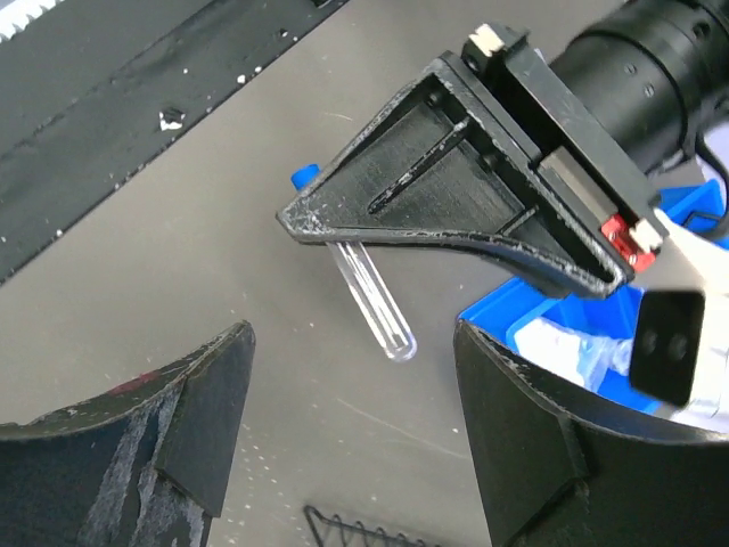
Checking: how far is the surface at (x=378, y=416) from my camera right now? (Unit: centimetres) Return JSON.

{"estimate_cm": 45.3}

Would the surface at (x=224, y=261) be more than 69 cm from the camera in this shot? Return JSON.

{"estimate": false}

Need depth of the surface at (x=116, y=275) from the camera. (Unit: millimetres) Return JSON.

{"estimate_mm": 345}

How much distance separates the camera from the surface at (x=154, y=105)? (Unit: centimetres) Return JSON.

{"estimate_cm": 34.3}

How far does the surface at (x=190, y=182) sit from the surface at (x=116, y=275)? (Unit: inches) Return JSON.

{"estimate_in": 3.6}

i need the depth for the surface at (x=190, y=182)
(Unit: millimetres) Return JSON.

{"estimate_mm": 362}

